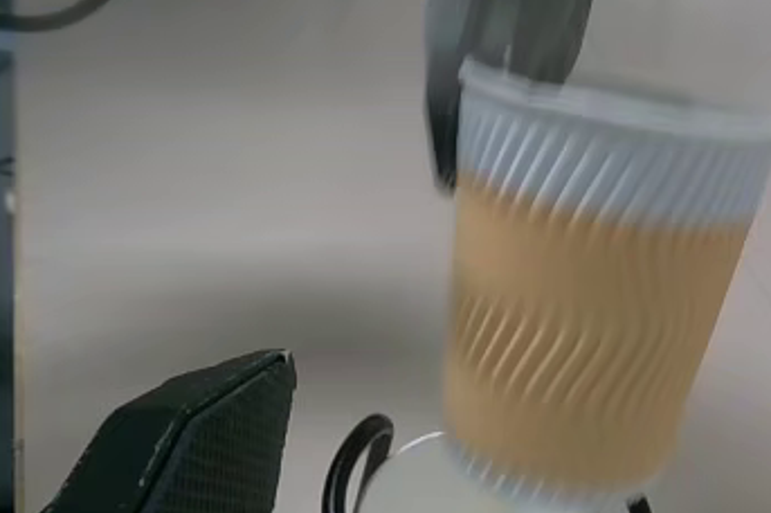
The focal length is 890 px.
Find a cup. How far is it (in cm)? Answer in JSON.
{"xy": [605, 203], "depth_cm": 16.0}
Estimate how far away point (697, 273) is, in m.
0.172
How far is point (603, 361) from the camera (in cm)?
17.7
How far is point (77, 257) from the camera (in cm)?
41.5
